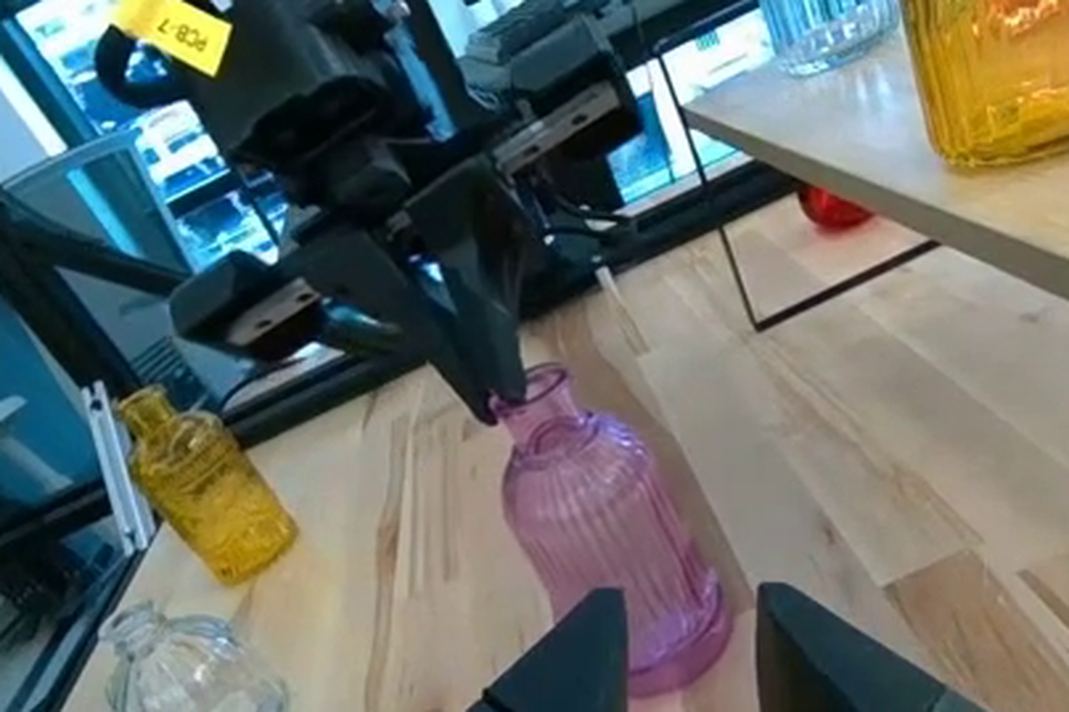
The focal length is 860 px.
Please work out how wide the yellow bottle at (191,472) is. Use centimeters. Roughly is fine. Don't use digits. six centimetres
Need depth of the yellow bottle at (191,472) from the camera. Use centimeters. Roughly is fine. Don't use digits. fifty-three centimetres
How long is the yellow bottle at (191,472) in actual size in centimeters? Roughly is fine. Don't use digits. thirteen centimetres
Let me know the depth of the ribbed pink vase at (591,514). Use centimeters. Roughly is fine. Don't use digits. twenty-eight centimetres
